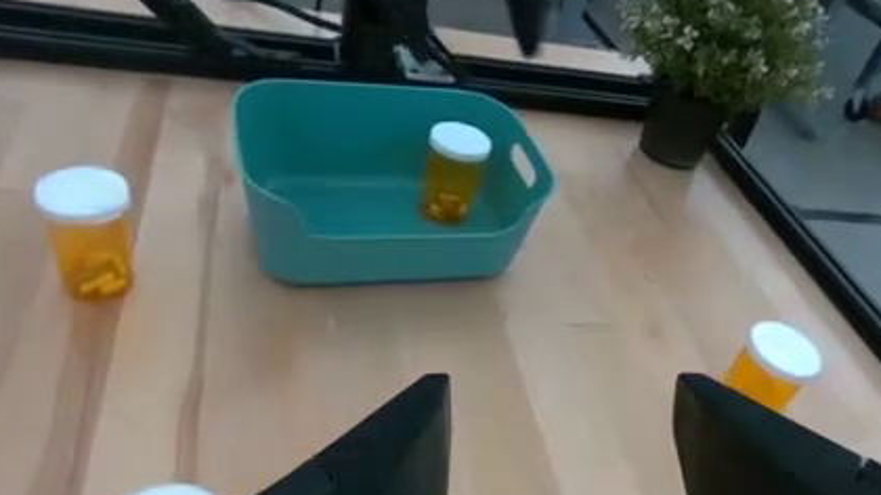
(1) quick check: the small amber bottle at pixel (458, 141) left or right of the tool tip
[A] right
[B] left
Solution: [B] left
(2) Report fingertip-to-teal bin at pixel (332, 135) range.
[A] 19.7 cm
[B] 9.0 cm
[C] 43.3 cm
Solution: [C] 43.3 cm
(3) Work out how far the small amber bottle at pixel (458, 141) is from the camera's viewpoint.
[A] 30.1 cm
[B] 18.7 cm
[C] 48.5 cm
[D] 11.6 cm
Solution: [C] 48.5 cm
